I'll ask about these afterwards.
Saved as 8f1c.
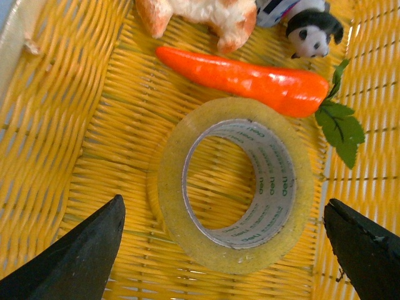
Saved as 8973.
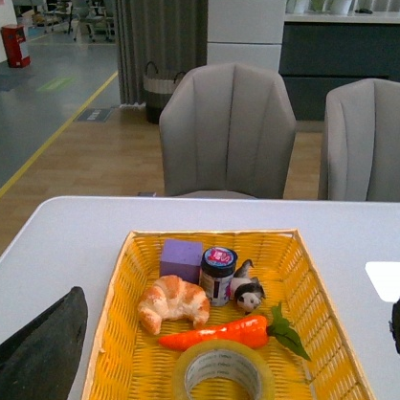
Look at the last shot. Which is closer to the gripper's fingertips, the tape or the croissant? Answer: tape
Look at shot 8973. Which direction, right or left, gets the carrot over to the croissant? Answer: left
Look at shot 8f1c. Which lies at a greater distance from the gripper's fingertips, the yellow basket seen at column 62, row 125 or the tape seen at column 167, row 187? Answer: yellow basket
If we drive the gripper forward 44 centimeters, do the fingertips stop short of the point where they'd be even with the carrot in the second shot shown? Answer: No
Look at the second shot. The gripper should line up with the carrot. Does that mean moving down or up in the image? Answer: down
